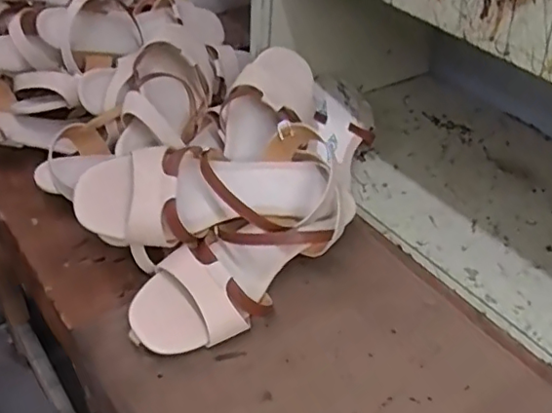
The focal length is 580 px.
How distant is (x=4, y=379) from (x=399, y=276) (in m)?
1.002

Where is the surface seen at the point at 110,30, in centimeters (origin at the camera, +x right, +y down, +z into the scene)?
(-19.8, -21.0, 69.9)

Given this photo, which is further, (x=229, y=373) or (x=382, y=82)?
(x=382, y=82)

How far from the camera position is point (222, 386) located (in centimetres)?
44.4

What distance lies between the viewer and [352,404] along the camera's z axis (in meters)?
0.439

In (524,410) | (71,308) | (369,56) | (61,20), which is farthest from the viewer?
(369,56)

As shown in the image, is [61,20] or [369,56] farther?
[369,56]

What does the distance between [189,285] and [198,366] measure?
0.211ft

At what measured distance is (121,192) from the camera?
49.2cm

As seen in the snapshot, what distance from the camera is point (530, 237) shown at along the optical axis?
587 millimetres

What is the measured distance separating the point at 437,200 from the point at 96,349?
14.65 inches

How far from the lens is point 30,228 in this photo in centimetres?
56.3

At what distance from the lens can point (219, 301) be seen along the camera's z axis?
469 mm

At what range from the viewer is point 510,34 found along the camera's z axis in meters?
0.400

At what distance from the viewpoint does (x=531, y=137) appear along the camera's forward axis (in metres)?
0.729

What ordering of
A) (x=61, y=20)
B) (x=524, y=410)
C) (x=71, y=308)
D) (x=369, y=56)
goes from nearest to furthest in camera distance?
(x=524, y=410)
(x=71, y=308)
(x=61, y=20)
(x=369, y=56)

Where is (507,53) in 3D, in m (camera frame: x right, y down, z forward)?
(0.161, -0.107, 0.407)

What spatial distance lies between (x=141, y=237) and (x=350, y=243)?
19.7cm

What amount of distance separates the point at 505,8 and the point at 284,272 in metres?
0.277

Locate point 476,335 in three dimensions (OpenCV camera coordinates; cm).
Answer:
(17.1, 11.0, 49.8)

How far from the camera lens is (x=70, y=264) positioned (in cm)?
53.5

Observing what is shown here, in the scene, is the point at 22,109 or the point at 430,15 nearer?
the point at 430,15

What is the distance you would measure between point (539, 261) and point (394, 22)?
350 millimetres
